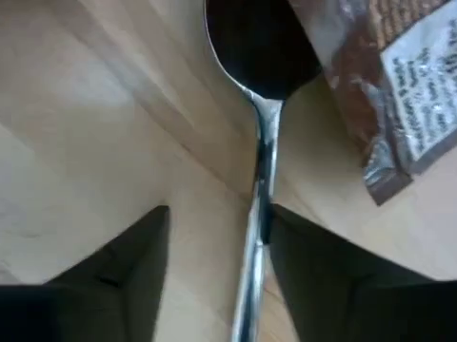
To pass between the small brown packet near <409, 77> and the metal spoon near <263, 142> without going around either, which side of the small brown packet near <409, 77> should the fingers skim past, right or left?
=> left
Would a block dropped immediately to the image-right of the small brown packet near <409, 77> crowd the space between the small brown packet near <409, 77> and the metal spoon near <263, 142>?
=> no
